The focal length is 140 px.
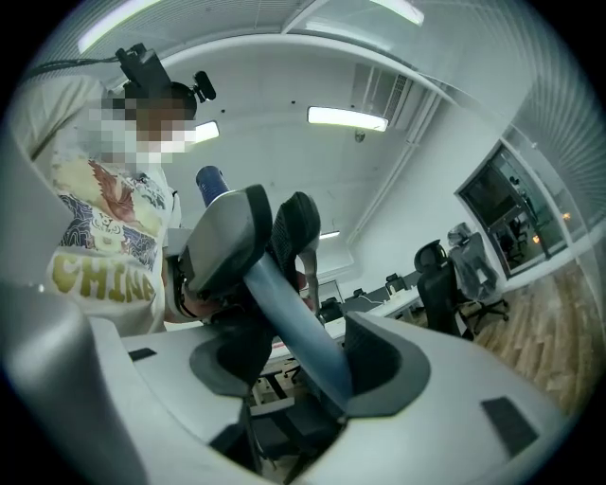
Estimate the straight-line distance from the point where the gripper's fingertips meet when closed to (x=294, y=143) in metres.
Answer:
3.007

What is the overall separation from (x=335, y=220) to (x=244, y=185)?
3090 mm

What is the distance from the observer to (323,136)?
237.3cm

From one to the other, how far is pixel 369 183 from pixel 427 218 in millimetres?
1856

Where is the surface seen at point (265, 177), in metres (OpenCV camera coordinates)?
(-0.856, -1.419, 2.823)

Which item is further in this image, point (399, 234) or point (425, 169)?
point (399, 234)

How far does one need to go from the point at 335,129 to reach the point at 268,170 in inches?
61.54

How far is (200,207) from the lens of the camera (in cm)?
288.8

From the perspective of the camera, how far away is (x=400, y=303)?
1.602 metres

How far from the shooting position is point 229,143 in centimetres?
203.1

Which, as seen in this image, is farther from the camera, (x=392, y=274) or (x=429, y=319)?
(x=392, y=274)

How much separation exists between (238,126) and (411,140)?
307.8cm

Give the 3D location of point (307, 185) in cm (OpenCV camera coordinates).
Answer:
(3.7, -142.5, 330.0)

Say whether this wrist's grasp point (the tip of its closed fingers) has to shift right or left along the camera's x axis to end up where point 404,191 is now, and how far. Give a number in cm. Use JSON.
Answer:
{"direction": "right", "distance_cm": 233.3}

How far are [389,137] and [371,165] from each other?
797 mm

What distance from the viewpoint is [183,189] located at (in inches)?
93.77

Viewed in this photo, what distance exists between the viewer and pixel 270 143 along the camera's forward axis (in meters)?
2.260

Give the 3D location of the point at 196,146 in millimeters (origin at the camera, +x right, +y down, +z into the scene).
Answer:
(-1921, -1720, 1852)

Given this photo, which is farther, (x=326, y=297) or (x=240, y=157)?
(x=326, y=297)

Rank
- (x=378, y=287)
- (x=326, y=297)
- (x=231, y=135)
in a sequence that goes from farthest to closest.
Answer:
(x=326, y=297) > (x=378, y=287) > (x=231, y=135)

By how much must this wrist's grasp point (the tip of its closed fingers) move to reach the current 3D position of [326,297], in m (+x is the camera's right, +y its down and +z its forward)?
(0.789, 2.010, 5.135)

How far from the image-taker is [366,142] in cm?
258.8

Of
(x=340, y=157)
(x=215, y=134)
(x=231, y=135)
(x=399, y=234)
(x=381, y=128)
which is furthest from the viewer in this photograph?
(x=399, y=234)

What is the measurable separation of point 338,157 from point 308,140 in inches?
32.17

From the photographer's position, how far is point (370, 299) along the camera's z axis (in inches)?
81.94

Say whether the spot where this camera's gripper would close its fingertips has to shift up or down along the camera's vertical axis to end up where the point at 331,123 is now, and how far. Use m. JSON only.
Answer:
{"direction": "up", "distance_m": 1.624}

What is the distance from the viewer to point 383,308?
1748mm
